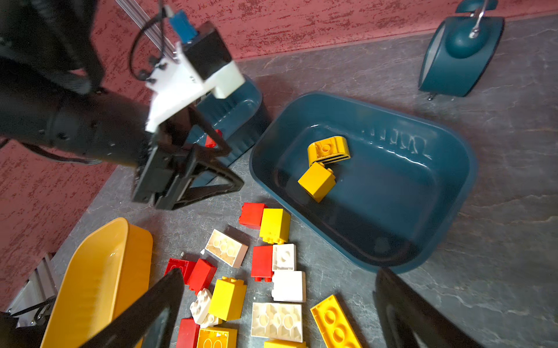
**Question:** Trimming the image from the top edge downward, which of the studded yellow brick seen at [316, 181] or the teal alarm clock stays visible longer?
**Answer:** the studded yellow brick

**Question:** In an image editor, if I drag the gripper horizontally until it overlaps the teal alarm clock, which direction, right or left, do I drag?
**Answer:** right

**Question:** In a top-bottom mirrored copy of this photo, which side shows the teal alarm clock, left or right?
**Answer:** right

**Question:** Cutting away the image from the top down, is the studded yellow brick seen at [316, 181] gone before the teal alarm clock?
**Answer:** no

